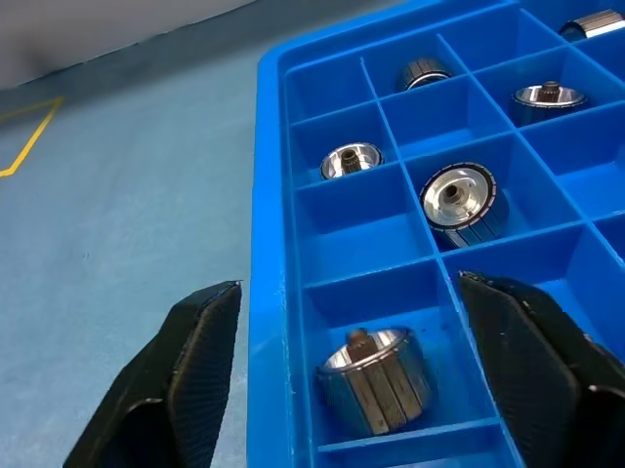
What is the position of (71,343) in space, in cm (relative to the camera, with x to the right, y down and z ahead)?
(-14.5, 6.5, 23.0)

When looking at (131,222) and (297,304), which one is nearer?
(297,304)

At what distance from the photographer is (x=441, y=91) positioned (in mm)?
221

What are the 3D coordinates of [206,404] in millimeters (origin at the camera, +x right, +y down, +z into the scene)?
(-21, 33, 75)

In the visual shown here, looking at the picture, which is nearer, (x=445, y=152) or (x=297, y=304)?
(x=297, y=304)

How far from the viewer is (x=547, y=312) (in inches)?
2.90

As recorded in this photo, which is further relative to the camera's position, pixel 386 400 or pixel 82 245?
pixel 82 245

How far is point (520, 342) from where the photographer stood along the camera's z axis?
74mm

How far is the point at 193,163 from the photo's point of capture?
0.312 metres

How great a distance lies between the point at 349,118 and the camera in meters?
0.224

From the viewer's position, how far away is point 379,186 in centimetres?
19.2

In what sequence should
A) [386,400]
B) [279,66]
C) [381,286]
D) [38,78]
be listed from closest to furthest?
[386,400], [381,286], [279,66], [38,78]

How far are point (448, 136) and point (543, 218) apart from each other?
8.8cm

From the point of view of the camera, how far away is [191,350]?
70mm

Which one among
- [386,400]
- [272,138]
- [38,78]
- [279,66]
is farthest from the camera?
[38,78]

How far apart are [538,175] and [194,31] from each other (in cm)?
48.9

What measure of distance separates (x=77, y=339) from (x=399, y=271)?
0.654 ft

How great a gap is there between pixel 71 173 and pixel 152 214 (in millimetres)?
137

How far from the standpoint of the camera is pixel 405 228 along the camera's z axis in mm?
196

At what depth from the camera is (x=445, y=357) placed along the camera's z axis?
0.494 ft

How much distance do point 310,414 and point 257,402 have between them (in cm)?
1.7

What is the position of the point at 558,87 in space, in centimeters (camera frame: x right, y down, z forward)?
(12.7, -7.7, 19.6)

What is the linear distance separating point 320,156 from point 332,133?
0.016 metres
